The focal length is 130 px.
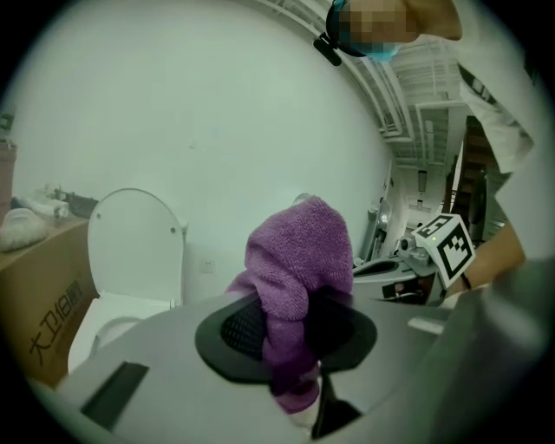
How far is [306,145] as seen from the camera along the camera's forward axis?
86.3 cm

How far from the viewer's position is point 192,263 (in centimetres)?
62.2

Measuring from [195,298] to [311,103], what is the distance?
1.611 metres

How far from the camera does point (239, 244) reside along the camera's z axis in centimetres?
75.1

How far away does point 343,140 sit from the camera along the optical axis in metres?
1.077

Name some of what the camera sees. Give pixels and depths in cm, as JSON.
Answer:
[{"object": "purple cloth", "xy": [299, 278], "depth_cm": 8.8}]

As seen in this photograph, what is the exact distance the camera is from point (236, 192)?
682 millimetres

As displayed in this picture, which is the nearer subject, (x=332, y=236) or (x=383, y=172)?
(x=332, y=236)

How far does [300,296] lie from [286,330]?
1.33 inches

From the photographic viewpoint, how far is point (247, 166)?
0.683 m

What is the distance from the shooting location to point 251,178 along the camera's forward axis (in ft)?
2.324

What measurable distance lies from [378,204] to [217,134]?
214.0 cm

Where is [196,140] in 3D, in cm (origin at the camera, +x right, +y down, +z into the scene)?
(-39.8, -39.8, 51.7)

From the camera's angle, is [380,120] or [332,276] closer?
[332,276]

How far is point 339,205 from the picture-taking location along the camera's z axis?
1203 mm

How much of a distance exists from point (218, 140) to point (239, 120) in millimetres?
169

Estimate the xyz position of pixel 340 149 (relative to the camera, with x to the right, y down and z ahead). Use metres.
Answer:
(0.582, -0.675, 1.069)
